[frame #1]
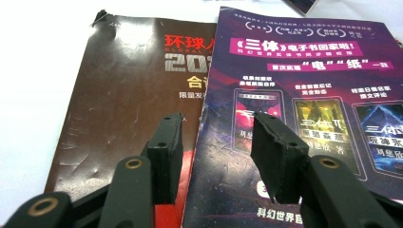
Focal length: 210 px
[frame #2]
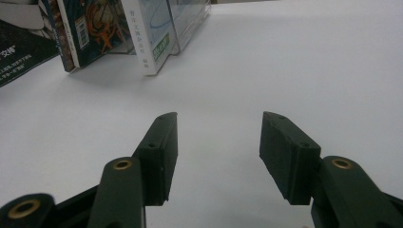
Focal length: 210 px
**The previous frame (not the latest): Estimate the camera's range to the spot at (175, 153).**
About 7.9 cm

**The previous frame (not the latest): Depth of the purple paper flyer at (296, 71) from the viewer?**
About 19.6 cm

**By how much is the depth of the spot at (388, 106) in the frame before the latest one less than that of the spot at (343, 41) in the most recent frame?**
6.9 cm

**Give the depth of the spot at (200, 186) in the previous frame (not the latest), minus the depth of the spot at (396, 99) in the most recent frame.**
-4.1 cm

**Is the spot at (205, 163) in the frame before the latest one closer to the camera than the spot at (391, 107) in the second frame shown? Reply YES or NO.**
YES

